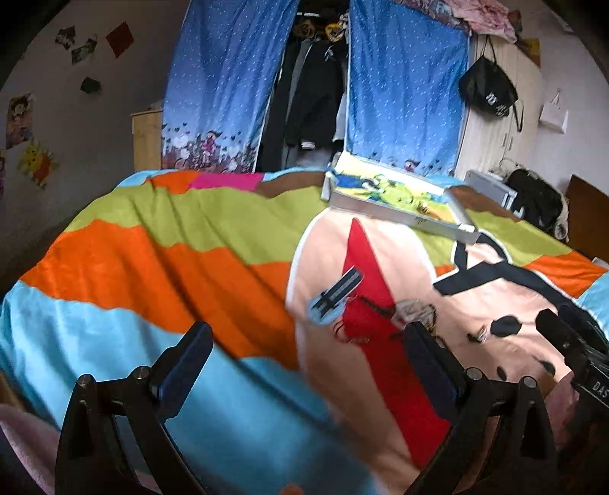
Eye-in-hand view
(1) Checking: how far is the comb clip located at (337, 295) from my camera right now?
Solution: roughly 262 mm
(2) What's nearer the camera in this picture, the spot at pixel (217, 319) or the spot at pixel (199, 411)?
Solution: the spot at pixel (199, 411)
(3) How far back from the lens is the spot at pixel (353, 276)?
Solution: roughly 251 mm
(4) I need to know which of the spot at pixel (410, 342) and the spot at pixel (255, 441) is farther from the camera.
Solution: the spot at pixel (255, 441)
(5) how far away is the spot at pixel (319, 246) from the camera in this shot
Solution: roughly 383 mm
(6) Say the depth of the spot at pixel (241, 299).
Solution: roughly 282 mm
